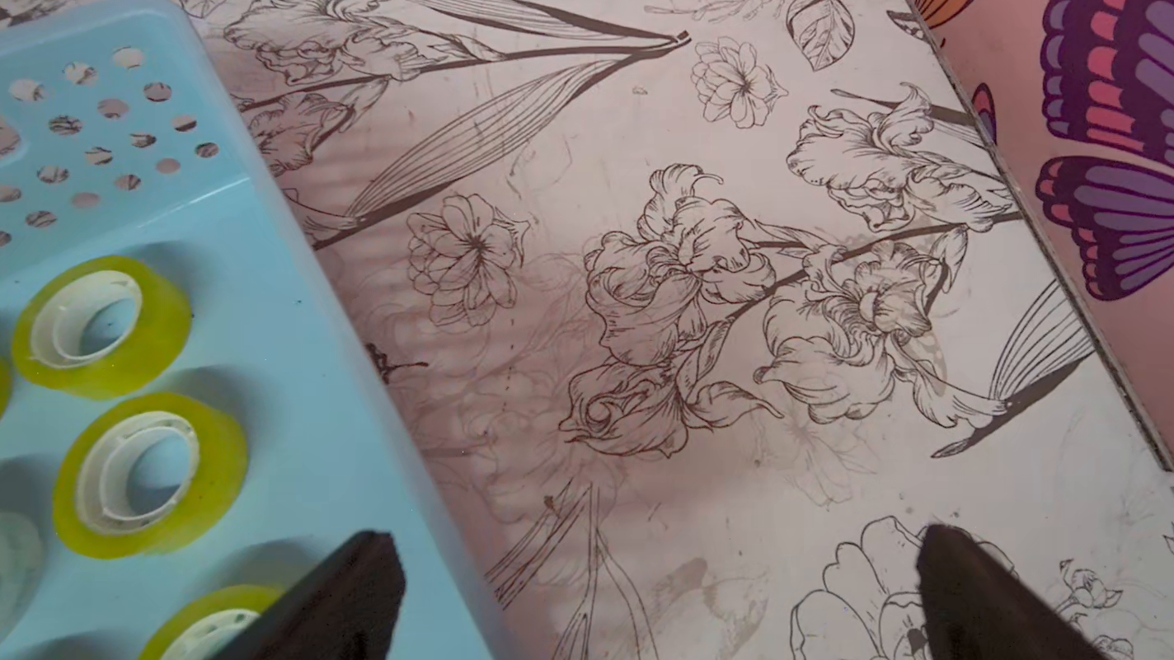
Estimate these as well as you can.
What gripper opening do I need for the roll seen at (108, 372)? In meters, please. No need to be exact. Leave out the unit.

0.05

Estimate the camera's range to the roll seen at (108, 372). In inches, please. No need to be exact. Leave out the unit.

8

